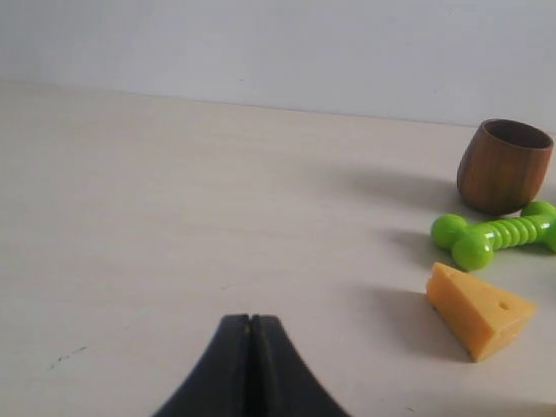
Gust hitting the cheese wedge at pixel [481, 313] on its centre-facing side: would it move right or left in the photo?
Right.

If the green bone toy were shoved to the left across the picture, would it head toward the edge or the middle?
The middle.

